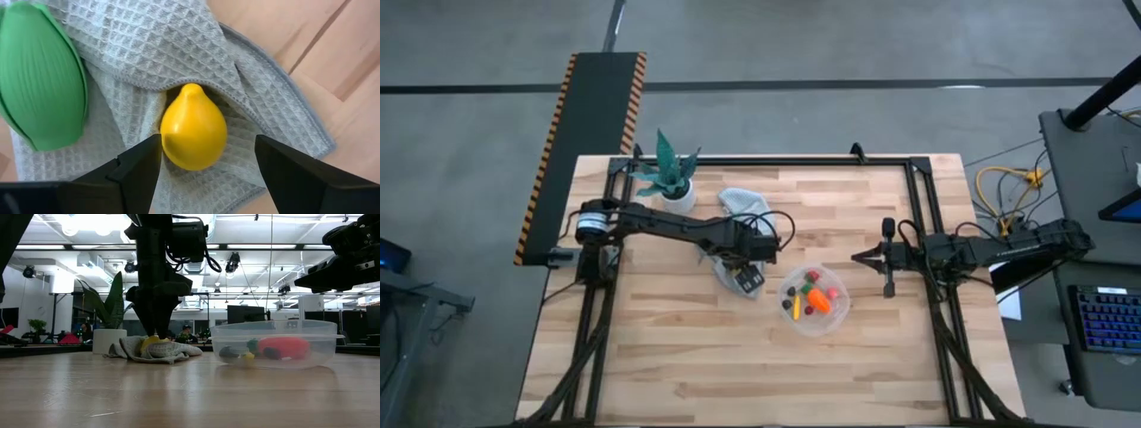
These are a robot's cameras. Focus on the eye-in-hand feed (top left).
> How far past the fingertips, in the pointing direction, is the small yellow toy lemon near (193,128)? Report lengths in cm. A rough figure will do.
1 centimeter
> Before grasping the crumpled grey waffle-weave cloth near (142,53), should you move the gripper right?
no
> What's the left-right separation from the fingertips to the small yellow toy lemon near (193,128)? Report lengths in cm. A rough figure will do.
1 centimeter left
